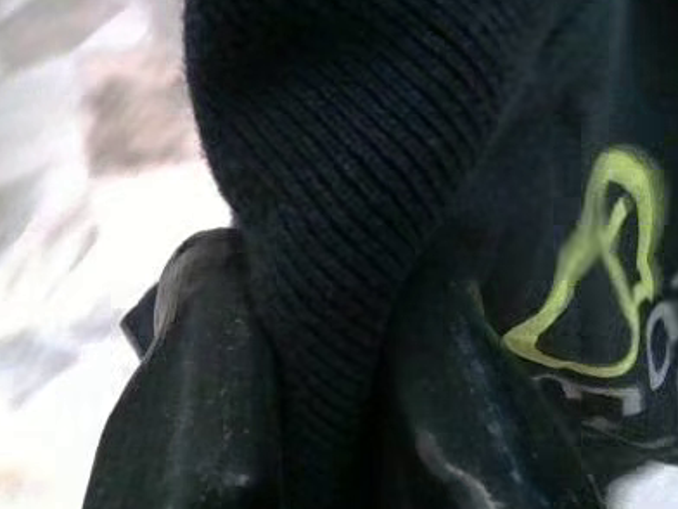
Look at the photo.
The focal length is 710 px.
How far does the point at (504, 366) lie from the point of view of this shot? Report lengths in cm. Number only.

6

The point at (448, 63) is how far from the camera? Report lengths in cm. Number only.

6

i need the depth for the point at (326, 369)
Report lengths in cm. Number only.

7

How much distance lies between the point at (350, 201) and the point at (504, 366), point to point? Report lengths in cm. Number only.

2

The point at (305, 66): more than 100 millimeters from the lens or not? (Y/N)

N

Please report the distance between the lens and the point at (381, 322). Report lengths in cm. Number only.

7

